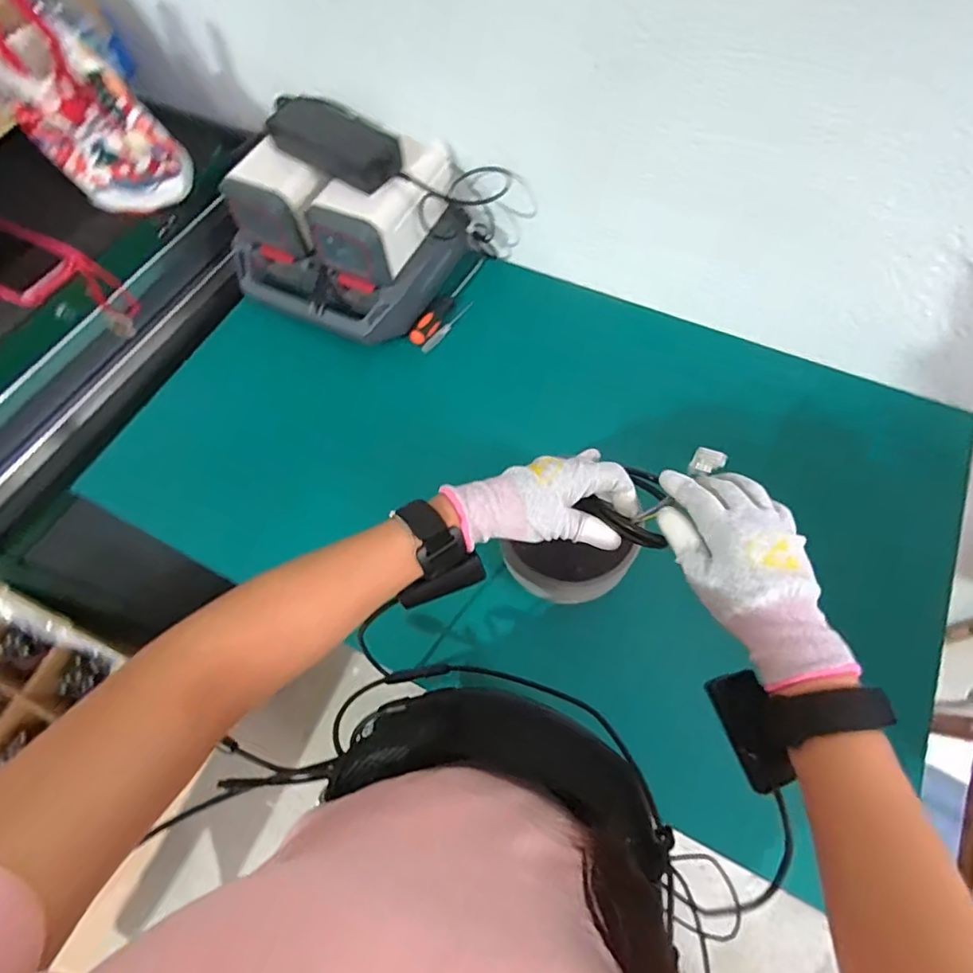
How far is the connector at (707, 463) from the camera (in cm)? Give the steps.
Endpoints: (689, 461), (727, 461)
Actual span ≈ 2.8 cm
Span in pixels = 727 - 689 = 38 px
Focal length ≈ 530 px
Depth = focal length × actual span / span in pixels = 530 × 2.8 / 38 = 39.1 cm
